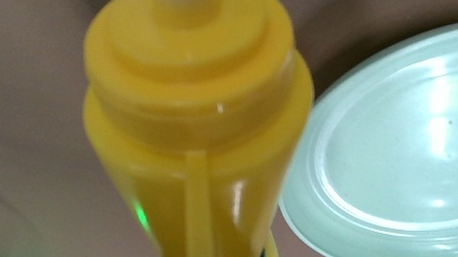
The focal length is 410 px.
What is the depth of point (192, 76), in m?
0.099
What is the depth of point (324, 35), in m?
0.190
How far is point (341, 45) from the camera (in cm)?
19.3
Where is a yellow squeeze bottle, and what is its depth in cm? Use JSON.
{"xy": [197, 105], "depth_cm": 9.7}
